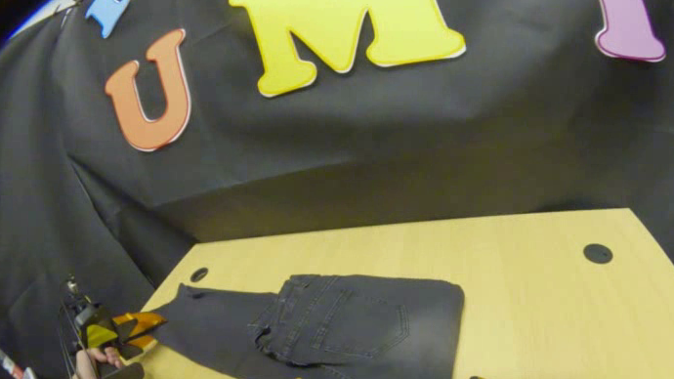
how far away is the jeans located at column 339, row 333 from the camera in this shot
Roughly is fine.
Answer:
Approximately 37 centimetres.
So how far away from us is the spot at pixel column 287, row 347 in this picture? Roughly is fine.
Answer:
It's roughly 37 centimetres from the lens.
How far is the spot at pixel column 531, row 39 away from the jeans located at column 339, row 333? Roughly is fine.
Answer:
Looks like 57 centimetres.
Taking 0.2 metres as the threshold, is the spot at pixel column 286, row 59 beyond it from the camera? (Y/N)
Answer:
Y
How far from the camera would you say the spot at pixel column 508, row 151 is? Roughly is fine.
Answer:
48 centimetres.
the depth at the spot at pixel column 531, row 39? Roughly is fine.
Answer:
I'd estimate 37 centimetres.
